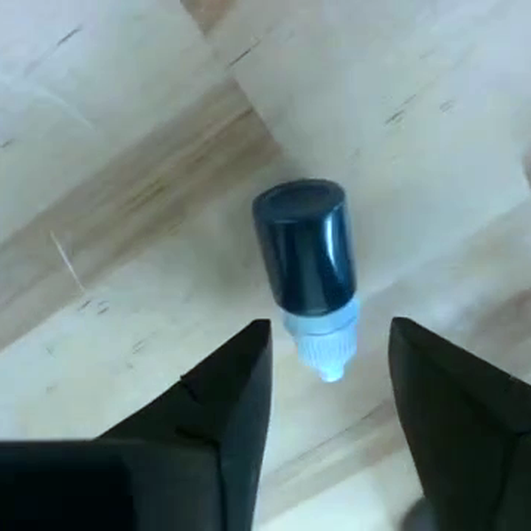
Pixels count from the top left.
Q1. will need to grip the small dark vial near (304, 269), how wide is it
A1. 0.017 m.

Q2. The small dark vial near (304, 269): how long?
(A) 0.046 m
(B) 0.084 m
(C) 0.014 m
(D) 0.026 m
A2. (A) 0.046 m

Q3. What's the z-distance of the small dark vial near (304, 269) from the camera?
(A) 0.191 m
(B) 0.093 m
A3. (B) 0.093 m

